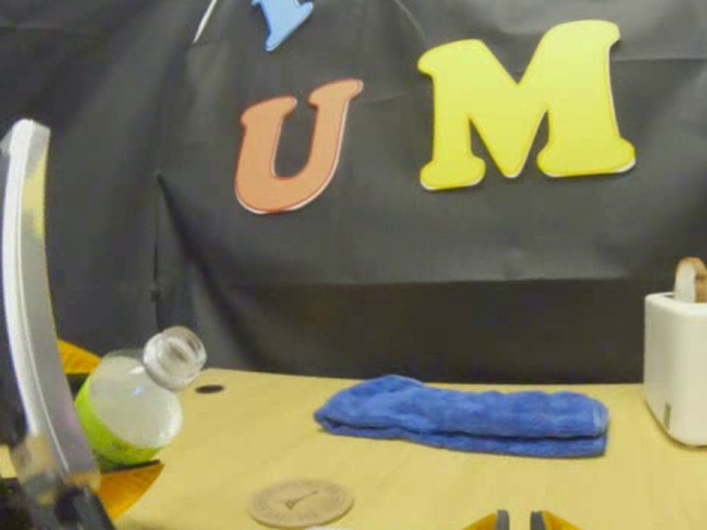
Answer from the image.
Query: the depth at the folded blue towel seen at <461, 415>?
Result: 0.489 m
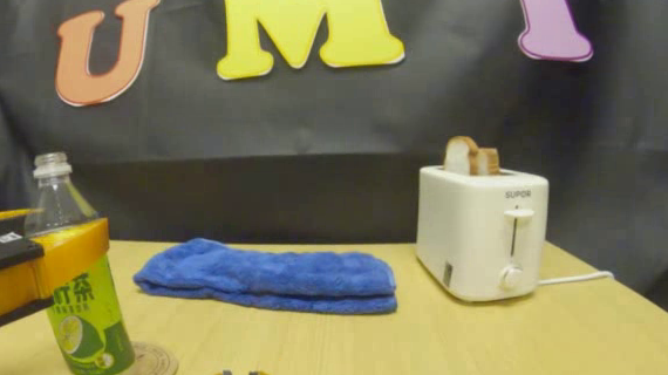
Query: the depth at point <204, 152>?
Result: 0.720 m
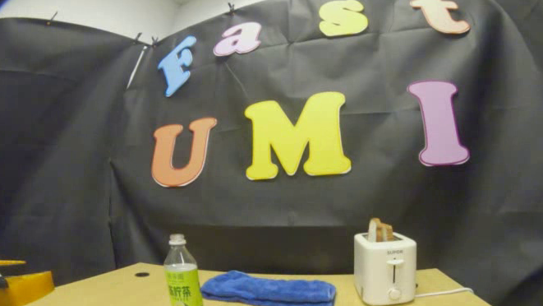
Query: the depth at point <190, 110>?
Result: 1.191 m
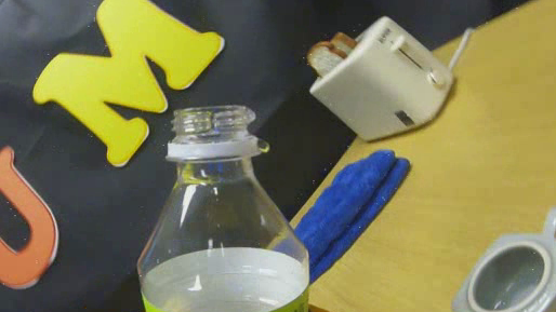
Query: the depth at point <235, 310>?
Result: 0.090 m
